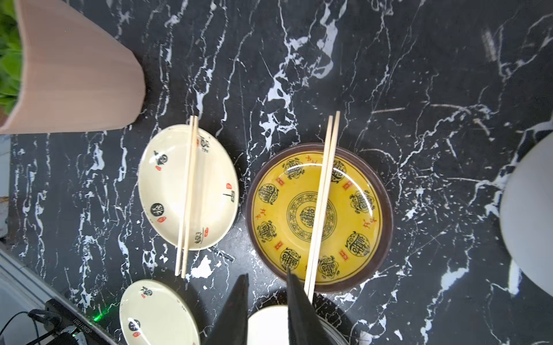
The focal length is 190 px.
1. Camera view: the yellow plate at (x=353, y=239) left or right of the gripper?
Confirmed: right.
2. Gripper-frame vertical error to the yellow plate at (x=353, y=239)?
Move the gripper 2.4 inches down.
